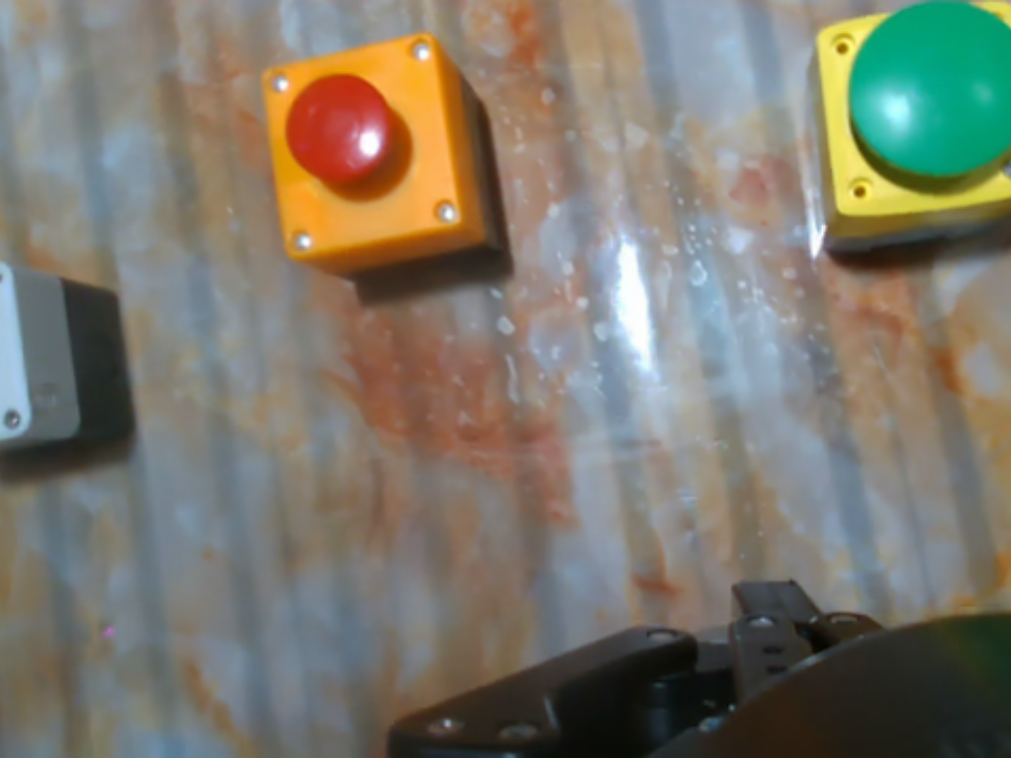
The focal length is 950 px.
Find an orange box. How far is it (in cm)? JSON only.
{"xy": [411, 211], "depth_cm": 36.6}
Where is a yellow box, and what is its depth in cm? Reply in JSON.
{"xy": [883, 209], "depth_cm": 34.1}
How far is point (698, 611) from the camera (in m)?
0.404
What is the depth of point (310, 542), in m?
0.431
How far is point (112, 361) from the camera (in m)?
0.441
